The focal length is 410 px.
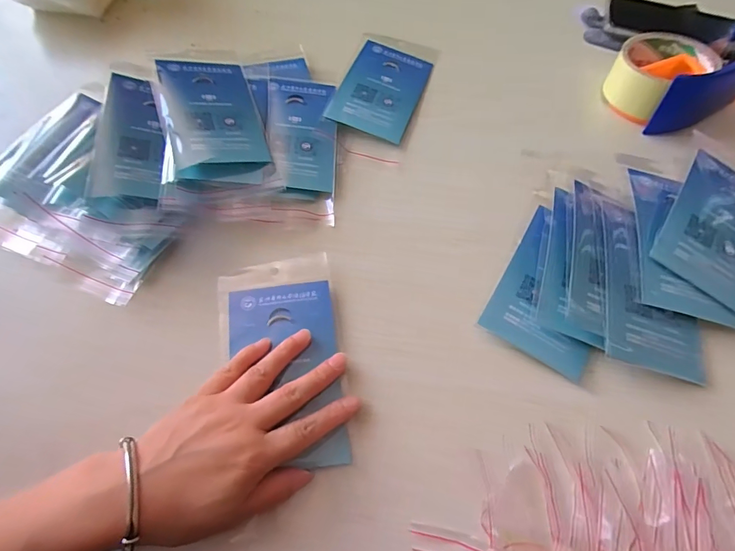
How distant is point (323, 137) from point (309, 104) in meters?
0.044

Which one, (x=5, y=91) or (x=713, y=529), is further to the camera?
(x=5, y=91)

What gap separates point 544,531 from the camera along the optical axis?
0.266m

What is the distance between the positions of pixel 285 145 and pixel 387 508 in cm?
31.0

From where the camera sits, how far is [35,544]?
20.6 centimetres

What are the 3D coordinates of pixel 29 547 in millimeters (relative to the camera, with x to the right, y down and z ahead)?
(-176, 141, 205)

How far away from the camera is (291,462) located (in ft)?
0.865

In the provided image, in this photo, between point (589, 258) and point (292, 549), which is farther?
point (589, 258)

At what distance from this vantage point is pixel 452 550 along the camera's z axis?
0.855 ft

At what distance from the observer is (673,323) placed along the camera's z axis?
326mm

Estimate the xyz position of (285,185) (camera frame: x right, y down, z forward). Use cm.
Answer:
(-7.3, -7.9, 36.1)

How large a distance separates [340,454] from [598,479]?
0.169 metres

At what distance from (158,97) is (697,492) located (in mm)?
509

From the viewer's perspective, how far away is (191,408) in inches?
10.38

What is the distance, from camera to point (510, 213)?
1.262ft

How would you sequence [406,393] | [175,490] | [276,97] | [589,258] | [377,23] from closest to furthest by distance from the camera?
[175,490] < [406,393] < [589,258] < [276,97] < [377,23]

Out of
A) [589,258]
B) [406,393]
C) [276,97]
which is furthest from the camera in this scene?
[276,97]

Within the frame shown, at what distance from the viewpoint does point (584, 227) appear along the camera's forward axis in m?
0.345

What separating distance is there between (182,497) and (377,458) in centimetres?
12.2

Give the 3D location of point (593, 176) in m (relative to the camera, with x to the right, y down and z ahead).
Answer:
(0.203, -0.090, 0.389)

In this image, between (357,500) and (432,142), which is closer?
(357,500)

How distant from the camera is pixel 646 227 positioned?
13.81 inches

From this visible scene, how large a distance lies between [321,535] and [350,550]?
0.020m
